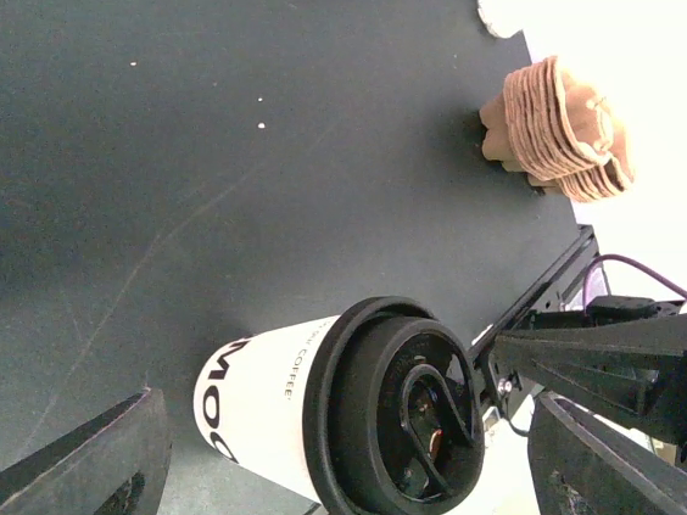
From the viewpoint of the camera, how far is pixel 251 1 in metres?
0.31

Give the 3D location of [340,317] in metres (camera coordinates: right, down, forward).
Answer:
(-0.001, 0.022, 0.180)

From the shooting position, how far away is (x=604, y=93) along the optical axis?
1.677 ft

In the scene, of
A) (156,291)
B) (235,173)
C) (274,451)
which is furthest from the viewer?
(235,173)

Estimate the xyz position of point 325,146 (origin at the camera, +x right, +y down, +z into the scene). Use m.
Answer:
(-0.012, -0.078, 0.336)

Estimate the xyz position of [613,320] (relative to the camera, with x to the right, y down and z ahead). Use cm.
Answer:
(23.9, 5.6, 41.8)

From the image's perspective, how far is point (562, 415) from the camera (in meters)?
0.08

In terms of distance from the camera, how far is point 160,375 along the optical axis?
0.757 feet

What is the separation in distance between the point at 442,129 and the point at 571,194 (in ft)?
0.66

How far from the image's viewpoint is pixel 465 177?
0.47m

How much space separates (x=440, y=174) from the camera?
1.433 ft

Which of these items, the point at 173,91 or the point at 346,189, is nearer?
the point at 173,91

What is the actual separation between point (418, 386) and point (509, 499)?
326 mm

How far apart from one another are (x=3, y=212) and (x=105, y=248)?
1.65 inches

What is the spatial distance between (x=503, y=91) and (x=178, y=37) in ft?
1.06

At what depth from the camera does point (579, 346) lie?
170 mm

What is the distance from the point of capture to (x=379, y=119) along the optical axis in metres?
0.38

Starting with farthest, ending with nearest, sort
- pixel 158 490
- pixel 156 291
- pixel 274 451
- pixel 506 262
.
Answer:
pixel 506 262 → pixel 156 291 → pixel 274 451 → pixel 158 490

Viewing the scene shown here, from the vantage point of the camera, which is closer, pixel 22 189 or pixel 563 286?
pixel 22 189

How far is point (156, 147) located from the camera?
24.6 centimetres

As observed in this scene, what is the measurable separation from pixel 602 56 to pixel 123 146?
0.65 metres

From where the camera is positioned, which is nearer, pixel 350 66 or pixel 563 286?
pixel 350 66

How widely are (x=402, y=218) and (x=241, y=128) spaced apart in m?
0.15
